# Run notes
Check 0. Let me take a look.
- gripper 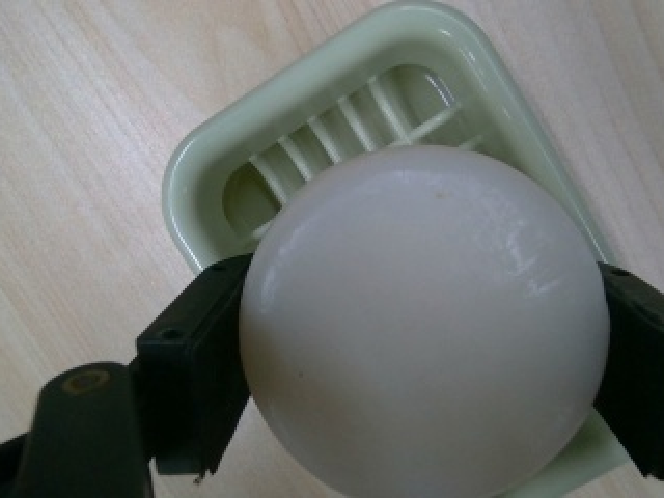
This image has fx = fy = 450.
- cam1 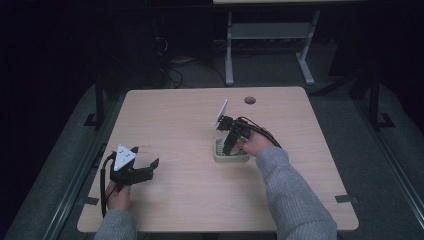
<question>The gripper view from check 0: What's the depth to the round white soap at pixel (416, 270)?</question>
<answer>Approx. 69 millimeters</answer>
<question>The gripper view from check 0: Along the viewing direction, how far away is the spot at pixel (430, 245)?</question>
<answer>Approx. 69 millimeters</answer>
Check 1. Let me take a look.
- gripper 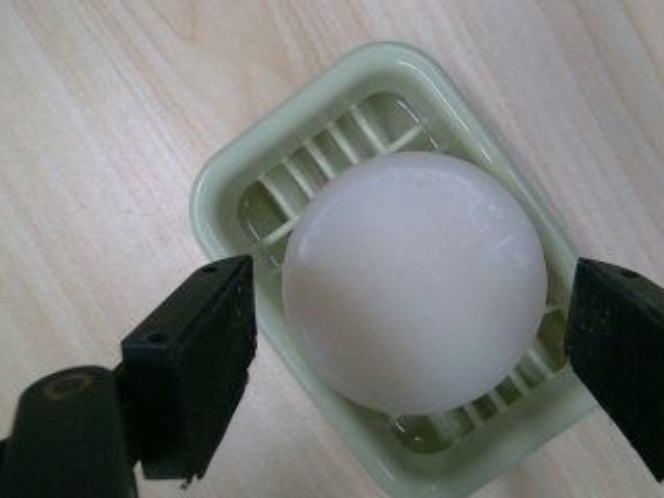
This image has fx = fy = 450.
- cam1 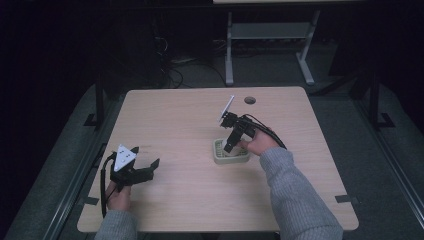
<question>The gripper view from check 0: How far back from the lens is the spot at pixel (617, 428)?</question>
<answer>Approx. 76 millimeters</answer>
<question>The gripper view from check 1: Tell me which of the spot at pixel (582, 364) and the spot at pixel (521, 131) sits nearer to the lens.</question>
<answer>The spot at pixel (582, 364)</answer>
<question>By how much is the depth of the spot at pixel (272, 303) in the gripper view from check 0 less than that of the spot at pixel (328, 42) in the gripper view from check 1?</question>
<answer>82 millimeters</answer>
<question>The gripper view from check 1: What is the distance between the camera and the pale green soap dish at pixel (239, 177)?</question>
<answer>Approx. 132 millimeters</answer>
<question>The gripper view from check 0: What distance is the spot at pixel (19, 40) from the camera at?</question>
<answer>Approx. 139 millimeters</answer>
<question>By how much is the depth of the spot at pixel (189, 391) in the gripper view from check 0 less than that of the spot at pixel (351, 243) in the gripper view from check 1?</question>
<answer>37 millimeters</answer>
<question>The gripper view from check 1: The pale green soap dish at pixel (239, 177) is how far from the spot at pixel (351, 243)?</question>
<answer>Approx. 45 millimeters</answer>
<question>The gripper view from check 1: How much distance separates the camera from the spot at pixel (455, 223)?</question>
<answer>Approx. 101 millimeters</answer>
